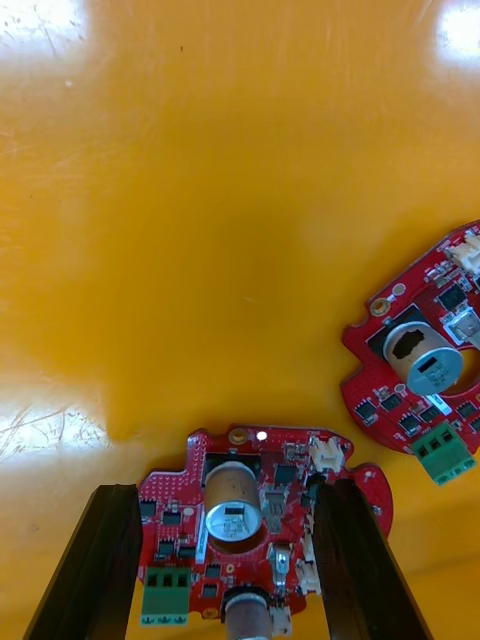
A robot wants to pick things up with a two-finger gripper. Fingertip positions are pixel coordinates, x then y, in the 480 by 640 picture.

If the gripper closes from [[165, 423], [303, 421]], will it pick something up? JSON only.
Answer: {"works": false, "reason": "misses"}

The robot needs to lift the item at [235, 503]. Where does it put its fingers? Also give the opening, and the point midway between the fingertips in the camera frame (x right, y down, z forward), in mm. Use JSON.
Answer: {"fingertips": [[168, 492], [292, 474]], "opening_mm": 38, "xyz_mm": [0, 53, 119]}

